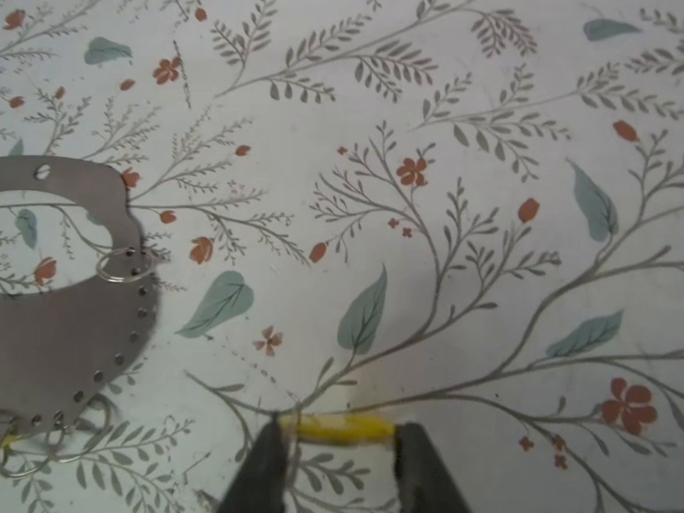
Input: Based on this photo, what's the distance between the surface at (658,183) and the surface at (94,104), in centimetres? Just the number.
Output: 26.4
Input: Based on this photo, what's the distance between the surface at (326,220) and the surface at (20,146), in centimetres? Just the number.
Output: 17.6
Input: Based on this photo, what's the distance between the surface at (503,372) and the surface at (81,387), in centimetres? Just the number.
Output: 16.4
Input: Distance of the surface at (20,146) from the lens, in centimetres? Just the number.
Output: 21.4
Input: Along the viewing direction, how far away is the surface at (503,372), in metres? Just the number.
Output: 0.145
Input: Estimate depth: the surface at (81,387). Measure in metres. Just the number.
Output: 0.170
